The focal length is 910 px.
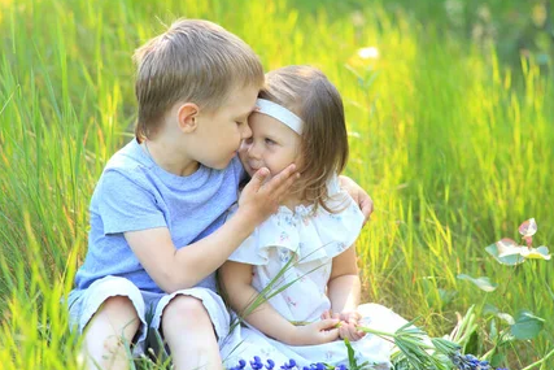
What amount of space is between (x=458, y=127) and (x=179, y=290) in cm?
151

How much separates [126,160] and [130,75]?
1348 mm

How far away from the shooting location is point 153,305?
8.08 feet

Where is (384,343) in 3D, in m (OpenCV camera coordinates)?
(0.31, 0.45, 2.61)

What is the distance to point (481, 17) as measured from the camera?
18.2ft

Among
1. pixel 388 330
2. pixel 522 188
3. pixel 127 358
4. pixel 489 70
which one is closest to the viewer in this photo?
pixel 127 358

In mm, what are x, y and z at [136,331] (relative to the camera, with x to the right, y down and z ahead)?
(-375, 393, 2435)

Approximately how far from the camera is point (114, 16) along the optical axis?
155 inches

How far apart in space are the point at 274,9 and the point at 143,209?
2.35 m

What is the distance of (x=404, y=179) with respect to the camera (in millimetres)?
3362

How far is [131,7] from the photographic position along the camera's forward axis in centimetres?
400

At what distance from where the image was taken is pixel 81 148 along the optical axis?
276 centimetres

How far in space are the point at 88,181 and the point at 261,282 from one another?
0.65 metres

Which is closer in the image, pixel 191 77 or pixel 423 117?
pixel 191 77

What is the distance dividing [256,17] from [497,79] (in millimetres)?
1148

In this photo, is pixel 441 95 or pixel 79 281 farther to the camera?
pixel 441 95

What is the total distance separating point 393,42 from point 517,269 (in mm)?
1637

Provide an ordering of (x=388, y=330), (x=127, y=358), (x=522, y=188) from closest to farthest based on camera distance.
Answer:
(x=127, y=358) → (x=388, y=330) → (x=522, y=188)

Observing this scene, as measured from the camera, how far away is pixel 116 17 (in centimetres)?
389

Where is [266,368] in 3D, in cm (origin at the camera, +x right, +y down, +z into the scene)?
(-3, 49, 243)

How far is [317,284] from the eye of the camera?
2715 mm

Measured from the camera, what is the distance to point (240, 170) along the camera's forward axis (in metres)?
2.68

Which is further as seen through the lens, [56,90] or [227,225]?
[56,90]
